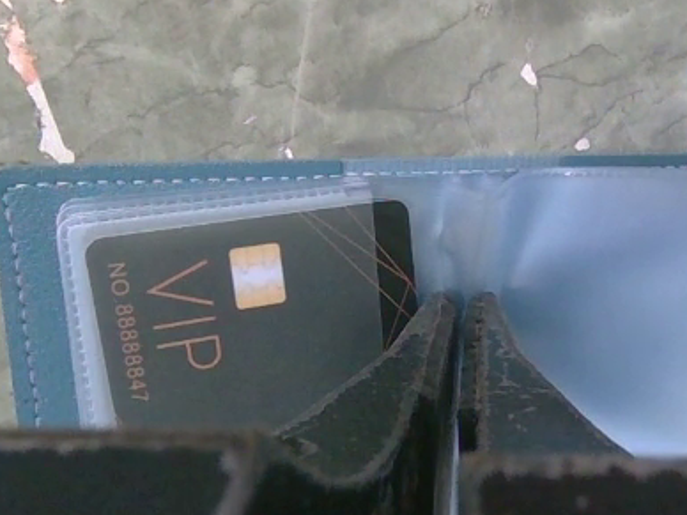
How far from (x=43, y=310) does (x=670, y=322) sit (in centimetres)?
11.5

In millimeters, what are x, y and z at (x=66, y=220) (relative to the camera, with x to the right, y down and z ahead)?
(-46, -7, 141)

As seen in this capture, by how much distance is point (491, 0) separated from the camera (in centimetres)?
13.6

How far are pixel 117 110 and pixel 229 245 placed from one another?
3.0 centimetres

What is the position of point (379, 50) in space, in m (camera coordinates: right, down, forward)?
(0.007, -0.037, 0.138)

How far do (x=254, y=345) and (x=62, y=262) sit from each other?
35 millimetres

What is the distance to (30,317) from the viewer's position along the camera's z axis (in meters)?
0.149

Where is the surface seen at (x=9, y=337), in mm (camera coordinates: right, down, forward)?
(-58, 14, 151)

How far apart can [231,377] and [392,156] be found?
0.161 feet

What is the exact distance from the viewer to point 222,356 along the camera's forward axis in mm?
142

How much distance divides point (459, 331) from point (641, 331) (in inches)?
1.60

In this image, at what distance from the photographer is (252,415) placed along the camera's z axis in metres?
0.145

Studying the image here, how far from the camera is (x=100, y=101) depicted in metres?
0.140

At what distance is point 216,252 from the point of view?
138 millimetres

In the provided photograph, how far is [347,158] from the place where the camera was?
5.66 inches

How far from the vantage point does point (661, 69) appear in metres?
0.141

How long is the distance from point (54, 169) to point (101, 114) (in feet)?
0.041

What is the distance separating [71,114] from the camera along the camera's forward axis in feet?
0.459
